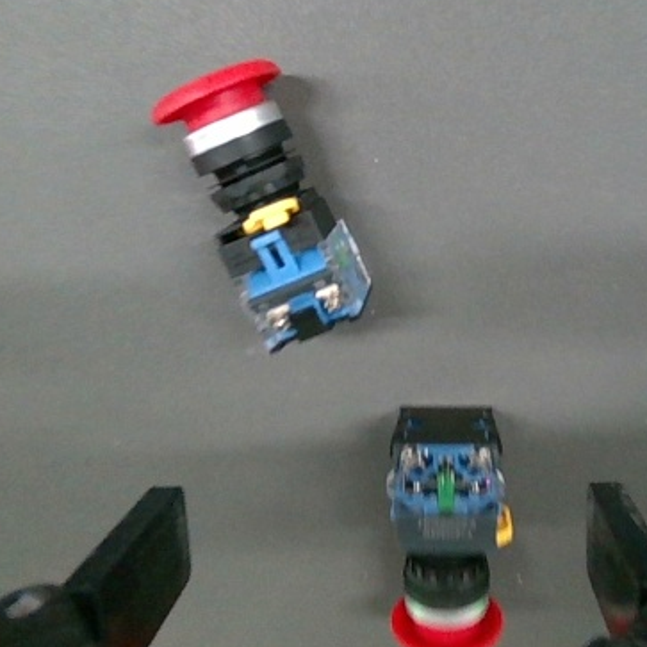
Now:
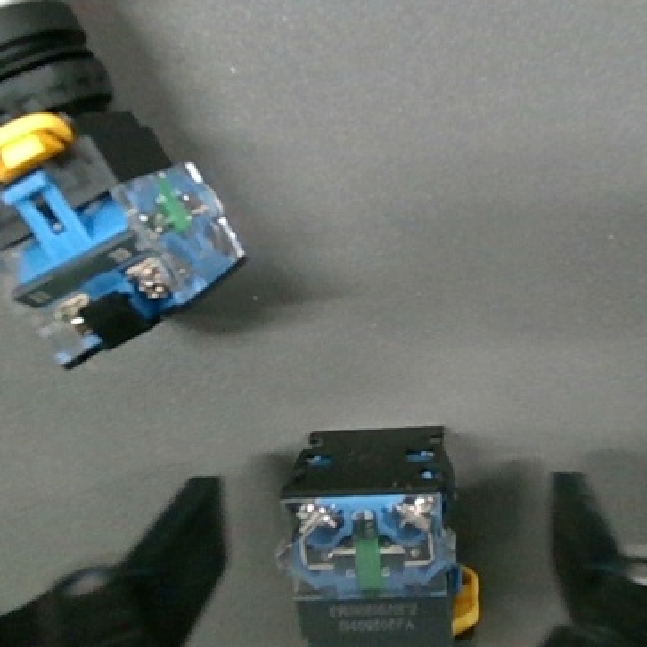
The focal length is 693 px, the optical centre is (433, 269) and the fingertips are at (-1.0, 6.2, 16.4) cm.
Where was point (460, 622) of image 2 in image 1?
[501, 537]
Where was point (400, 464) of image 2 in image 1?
[466, 428]
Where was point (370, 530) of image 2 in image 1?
[449, 469]
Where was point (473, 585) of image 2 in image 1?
[507, 517]
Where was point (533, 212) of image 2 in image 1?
[565, 266]
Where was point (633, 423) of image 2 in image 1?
[620, 409]
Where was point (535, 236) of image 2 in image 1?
[565, 282]
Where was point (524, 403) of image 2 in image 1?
[549, 392]
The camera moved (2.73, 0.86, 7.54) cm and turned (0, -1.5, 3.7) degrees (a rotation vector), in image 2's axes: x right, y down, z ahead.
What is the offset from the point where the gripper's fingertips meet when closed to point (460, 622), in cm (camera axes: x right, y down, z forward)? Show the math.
Match in image 1: (501, 537)
Lens distortion: small
Without the rotation = (501, 537) rotated by (0, 1.5, -3.7) degrees = (537, 532)
Shift in y = 532 - 622 = -90 px
Pixels from centre = 532 - 269 = 263 px
Depth = (focal length · move down - pixels from centre · move ahead) / shift = (693 · 0.86 - 263 · 7.54) / (-90) = (595.98 - 1983.02) / (-90) = -1387.04 / (-90) = 15.4 cm
Right of the camera = (x - centre x) · depth / focal length = (460 - 433) · 15.4 / 693 = 0.6 cm
Down from the camera = (y - centre y) · depth / focal length = (622 - 269) · 15.4 / 693 = 7.8 cm
Offset = (right, down, depth) - fingertips = (0.6, 7.8, 15.4) - (-1.0, 6.2, 16.4) = (1.6, 1.6, -1.0) cm
Between the fingers? maybe
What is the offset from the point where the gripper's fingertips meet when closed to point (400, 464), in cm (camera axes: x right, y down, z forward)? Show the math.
Match in image 1: (466, 428)
Lens distortion: small
Without the rotation = (466, 428) rotated by (0, 1.5, -3.7) degrees = (494, 425)
Shift in x = 494 - 400 = 94 px
Pixels from centre = 494 - 433 = 61 px
Depth = (focal length · move right - pixels from centre · move ahead) / shift = (693 · 2.73 - 61 · 7.54) / 94 = (1891.89 - 459.94) / 94 = 1431.95 / 94 = 15.2 cm
Right of the camera = (x - centre x) · depth / focal length = (400 - 433) · 15.2 / 693 = -0.7 cm
Down from the camera = (y - centre y) · depth / focal length = (464 - 269) · 15.2 / 693 = 4.3 cm
Offset = (right, down, depth) - fingertips = (-0.7, 4.3, 15.2) - (-1.0, 6.2, 16.4) = (0.3, -1.9, -1.2) cm
Between the fingers? no
